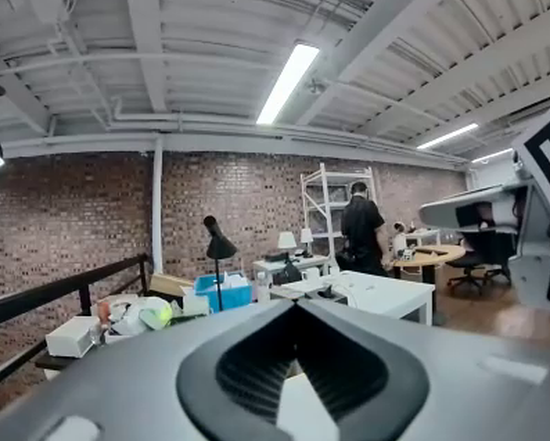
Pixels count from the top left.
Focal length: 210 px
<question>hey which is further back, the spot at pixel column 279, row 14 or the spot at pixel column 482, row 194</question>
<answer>The spot at pixel column 279, row 14.</answer>
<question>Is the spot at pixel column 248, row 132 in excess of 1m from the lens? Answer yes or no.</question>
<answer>Yes.</answer>
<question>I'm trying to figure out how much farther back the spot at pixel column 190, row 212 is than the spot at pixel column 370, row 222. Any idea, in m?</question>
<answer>About 0.93m.</answer>
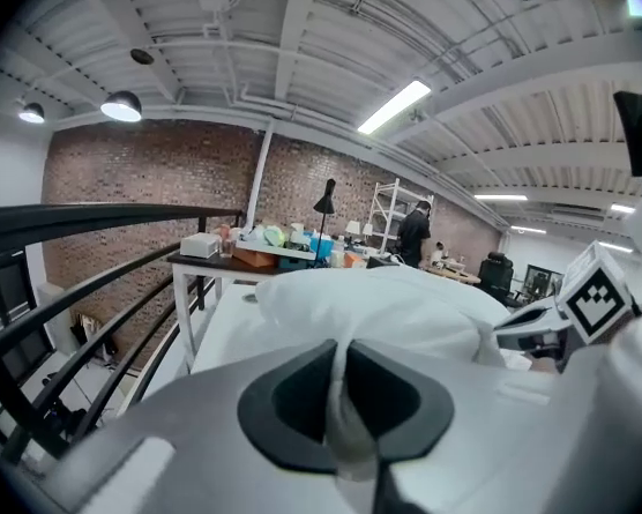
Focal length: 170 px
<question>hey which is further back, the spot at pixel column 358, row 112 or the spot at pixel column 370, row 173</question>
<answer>The spot at pixel column 370, row 173.</answer>
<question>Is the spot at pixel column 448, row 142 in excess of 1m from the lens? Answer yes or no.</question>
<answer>Yes.</answer>
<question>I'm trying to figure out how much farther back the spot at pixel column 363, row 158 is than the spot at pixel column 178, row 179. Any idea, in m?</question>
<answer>About 0.67m.</answer>
